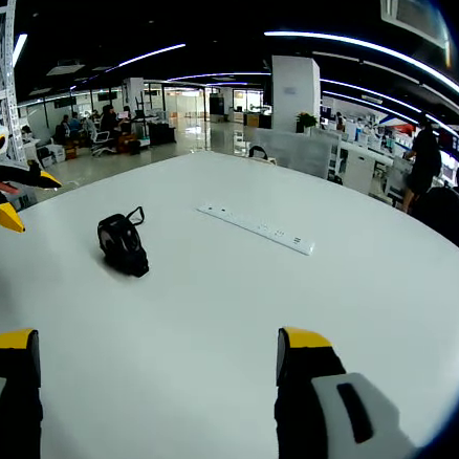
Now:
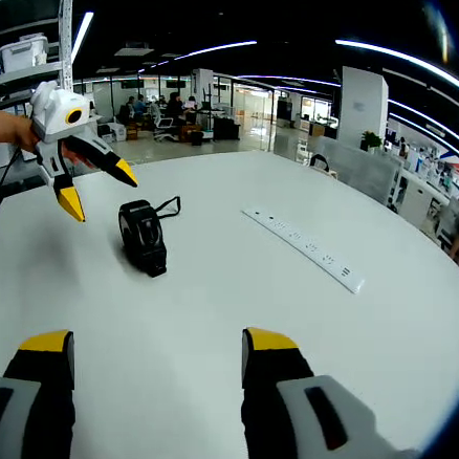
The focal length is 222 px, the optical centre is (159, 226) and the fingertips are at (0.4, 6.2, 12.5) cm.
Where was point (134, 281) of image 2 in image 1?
[122, 285]
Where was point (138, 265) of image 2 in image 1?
[124, 269]
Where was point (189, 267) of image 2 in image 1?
[166, 266]
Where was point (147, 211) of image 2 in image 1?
[123, 222]
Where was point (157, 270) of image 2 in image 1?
[143, 270]
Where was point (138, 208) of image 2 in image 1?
[116, 221]
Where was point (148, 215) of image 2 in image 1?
[126, 225]
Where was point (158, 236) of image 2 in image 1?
[138, 242]
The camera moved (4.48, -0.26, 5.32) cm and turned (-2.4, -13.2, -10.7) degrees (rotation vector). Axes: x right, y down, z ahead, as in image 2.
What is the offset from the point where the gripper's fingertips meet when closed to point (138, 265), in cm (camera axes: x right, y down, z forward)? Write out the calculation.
Same point in image 1: (124, 269)
Lens distortion: small
With the camera's turn undone = (124, 269) rotated by (2.4, 13.2, 10.7) degrees = (169, 257)
Shift in x = 169 - 138 = 31 px
Pixels from centre = 169 - 159 = 10 px
Depth = (focal length × move right - pixels from centre × move ahead) / shift = (222 × 4.48 - 10 × 5.32) / 31 = (994.56 - 53.2) / 31 = 941.36 / 31 = 30.4 cm
Right of the camera = (x - centre x) × depth / focal length = (138 - 159) × 30.4 / 222 = -2.9 cm
Down from the camera = (y - centre y) × depth / focal length = (265 - 226) × 30.4 / 222 = 5.3 cm
Offset = (right, down, depth) - fingertips = (-2.9, 5.3, 30.4) - (0.4, 6.2, 12.5) = (-3.3, -0.9, 17.9) cm
Between the fingers? no
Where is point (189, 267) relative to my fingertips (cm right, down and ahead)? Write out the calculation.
Same point in image 1: (166, 266)
Lens distortion: small
With the camera's turn undone = (166, 266) rotated by (2.4, 13.2, 10.7) degrees = (211, 263)
Shift in x = 211 - 189 = 22 px
Pixels from centre = 211 - 159 = 52 px
Depth = (focal length × move right - pixels from centre × move ahead) / shift = (222 × 4.48 - 52 × 5.32) / 22 = (994.56 - 276.64) / 22 = 717.92 / 22 = 32.6 cm
Right of the camera = (x - centre x) × depth / focal length = (189 - 159) × 32.6 / 222 = 4.4 cm
Down from the camera = (y - centre y) × depth / focal length = (267 - 226) × 32.6 / 222 = 6.0 cm
Offset = (right, down, depth) - fingertips = (4.4, 6.0, 32.6) - (0.4, 6.2, 12.5) = (4.0, -0.2, 20.1) cm
Between the fingers? no
